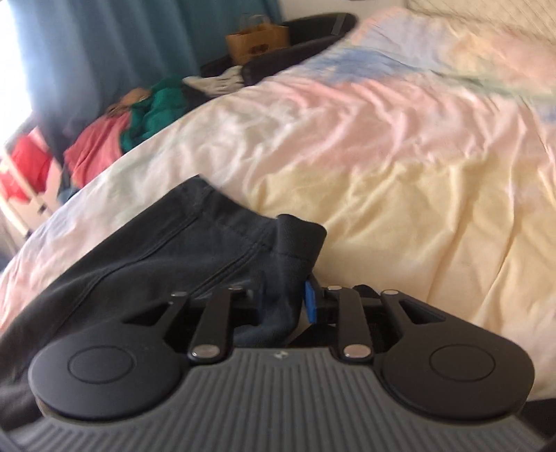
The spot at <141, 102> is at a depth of 0.858 meters.
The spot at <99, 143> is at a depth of 0.889 meters.
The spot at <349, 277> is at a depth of 0.178 meters.
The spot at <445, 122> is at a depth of 0.276 meters.
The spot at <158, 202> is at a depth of 0.266 meters.
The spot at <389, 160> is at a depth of 0.252 meters.
